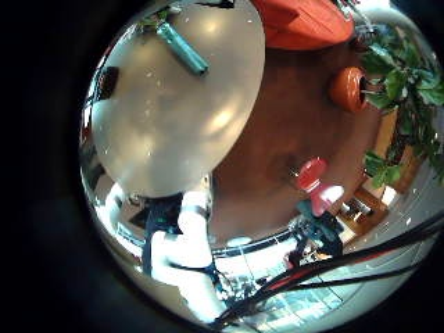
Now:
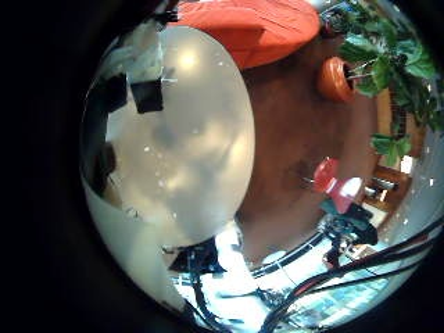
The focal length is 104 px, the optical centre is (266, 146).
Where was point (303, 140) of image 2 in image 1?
[300, 135]
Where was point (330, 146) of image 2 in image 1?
[324, 150]
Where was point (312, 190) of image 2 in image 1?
[294, 185]
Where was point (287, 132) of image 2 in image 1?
[288, 121]
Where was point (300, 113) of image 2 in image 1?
[305, 107]
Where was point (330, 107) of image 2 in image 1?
[336, 114]
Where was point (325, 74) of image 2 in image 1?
[341, 79]
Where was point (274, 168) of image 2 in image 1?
[263, 152]
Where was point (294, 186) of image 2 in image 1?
[278, 177]
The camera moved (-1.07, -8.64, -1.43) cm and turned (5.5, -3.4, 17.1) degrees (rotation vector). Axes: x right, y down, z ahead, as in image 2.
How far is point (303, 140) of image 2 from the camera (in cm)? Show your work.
Match in image 1: (300, 135)
Lens distortion: small
With the camera's turn undone = (300, 135) rotated by (-5.5, 3.4, -17.1) degrees = (303, 134)
Disparity in y = 134 - 140 = -6 px, too small to triangulate
Estimated depth: about 140.2 cm
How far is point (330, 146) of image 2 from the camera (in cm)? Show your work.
Match in image 1: (324, 150)
Lens distortion: too large to triangulate
Estimated depth: about 174.0 cm
